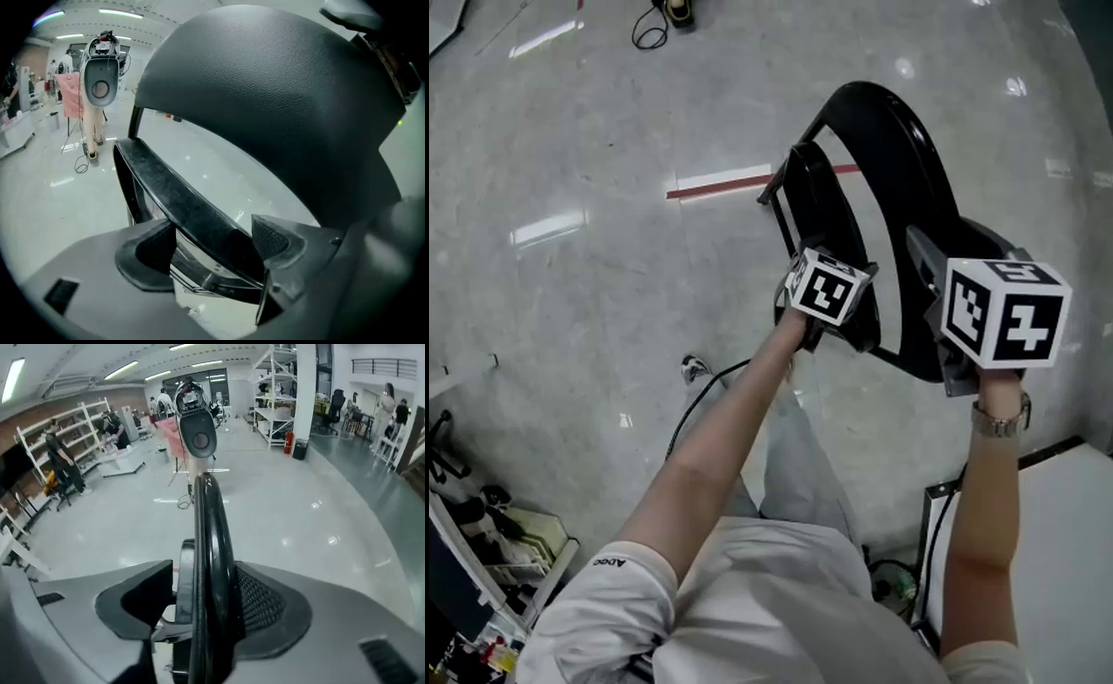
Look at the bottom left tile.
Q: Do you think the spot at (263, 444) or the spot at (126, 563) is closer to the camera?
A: spot at (126, 563)
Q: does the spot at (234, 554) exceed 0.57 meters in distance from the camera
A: Yes.
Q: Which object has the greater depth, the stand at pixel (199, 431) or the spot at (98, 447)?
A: spot at (98, 447)
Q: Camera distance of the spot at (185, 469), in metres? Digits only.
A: 2.12
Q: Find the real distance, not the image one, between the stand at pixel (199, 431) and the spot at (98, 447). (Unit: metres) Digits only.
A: 3.97
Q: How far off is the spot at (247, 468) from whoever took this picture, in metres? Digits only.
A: 2.00
